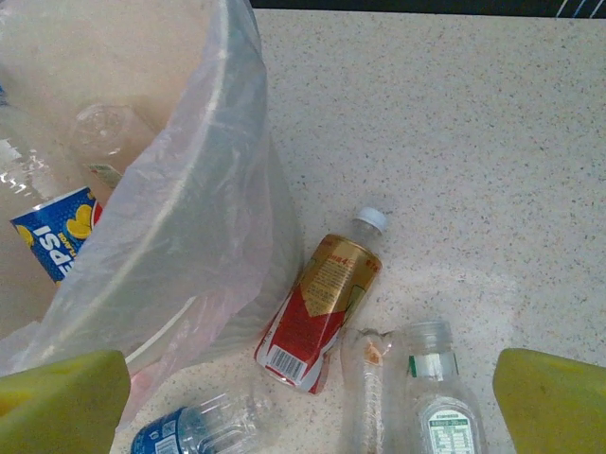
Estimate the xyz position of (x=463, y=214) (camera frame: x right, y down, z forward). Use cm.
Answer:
(17.0, -1.8, 39.5)

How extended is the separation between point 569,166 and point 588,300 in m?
0.142

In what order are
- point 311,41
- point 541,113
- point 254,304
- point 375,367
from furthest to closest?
point 311,41, point 541,113, point 375,367, point 254,304

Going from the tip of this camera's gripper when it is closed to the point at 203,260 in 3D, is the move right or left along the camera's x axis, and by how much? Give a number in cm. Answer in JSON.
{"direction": "left", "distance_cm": 3.4}

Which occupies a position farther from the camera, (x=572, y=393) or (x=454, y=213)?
(x=454, y=213)

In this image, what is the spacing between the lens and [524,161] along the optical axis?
0.402m

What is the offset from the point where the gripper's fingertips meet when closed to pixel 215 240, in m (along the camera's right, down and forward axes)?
(-0.030, -0.031, 0.026)

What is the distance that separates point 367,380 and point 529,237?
0.721ft

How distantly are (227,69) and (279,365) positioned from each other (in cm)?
25.3

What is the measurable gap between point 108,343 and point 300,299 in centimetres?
22.6

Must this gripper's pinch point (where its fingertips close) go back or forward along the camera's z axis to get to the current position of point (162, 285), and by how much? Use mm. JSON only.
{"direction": "forward", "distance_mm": 21}

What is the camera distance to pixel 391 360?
34.5cm

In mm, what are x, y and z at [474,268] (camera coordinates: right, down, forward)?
(174, 38, 377)

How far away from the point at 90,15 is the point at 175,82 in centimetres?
7.2

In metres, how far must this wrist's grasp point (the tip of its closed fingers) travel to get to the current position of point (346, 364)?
0.260

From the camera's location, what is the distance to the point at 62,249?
0.264 m

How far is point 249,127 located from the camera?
12.1 centimetres

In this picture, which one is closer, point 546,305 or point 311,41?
point 546,305

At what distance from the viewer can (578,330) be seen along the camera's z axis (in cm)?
34.5

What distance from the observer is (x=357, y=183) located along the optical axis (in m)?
0.424

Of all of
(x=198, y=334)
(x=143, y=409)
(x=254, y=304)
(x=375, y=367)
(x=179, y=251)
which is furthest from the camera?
(x=143, y=409)

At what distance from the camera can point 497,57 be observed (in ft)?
1.462

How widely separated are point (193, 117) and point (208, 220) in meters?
0.032

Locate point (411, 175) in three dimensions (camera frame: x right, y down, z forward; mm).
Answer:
(121, -62, 417)

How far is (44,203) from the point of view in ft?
0.843

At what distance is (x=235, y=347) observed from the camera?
31.8 centimetres

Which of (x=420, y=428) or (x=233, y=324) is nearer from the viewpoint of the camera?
(x=233, y=324)
